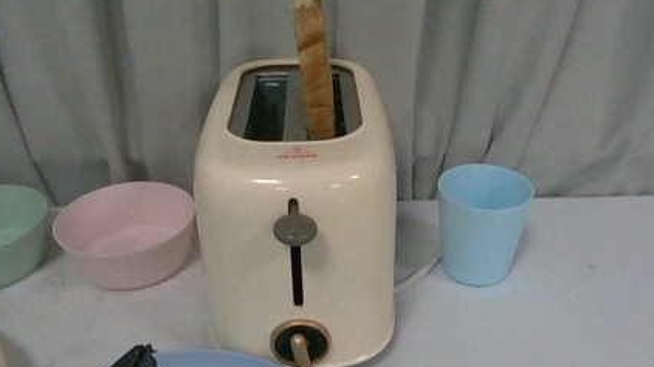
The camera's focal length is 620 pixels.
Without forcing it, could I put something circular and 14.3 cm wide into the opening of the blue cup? No
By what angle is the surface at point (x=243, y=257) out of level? 88°
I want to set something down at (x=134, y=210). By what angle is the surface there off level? 66°
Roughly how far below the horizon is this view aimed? 30°
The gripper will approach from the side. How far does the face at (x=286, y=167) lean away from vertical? 79°
